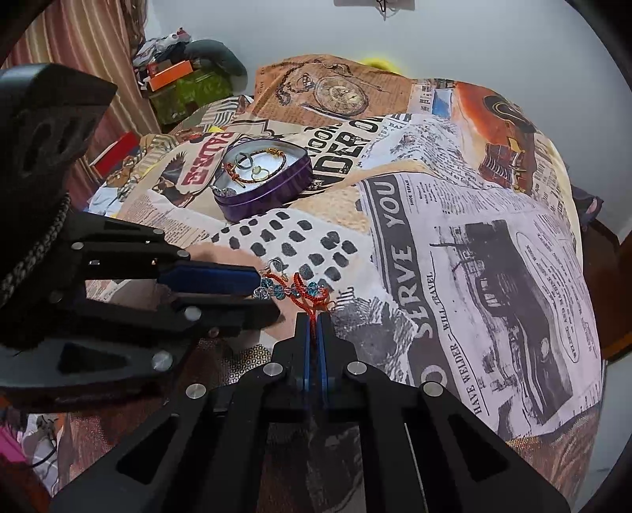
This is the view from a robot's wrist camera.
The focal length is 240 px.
Between point <328, 336> and point <352, 123>, how much farther out is the latter?
1. 41.0 centimeters
2. 164.2 centimeters
3. 20.5 centimeters
4. 82.0 centimeters
=> 3.
If you stretched a string from point <238, 149> straight to point <495, 141>, how long would it be?
1. 14.5 centimeters
2. 49.1 centimeters
3. 26.6 centimeters
=> 2.
Depth of point <251, 451> from the viewer?
1. 4.4 centimeters
2. 9.3 centimeters
=> 1.
Along the viewing direction, how far away is point <397, 142>?
1. 13.9 centimeters
2. 26.2 centimeters
3. 49.4 centimeters
4. 7.4 centimeters
=> 2.
Could you work out the distance between point <328, 336> and point <251, 451>?
1. 6.0 centimeters
2. 3.0 centimeters
=> 1.
what's the real distance point <397, 142> to point <352, 123>
1. 8.0 centimeters
2. 5.0 centimeters
=> 1.
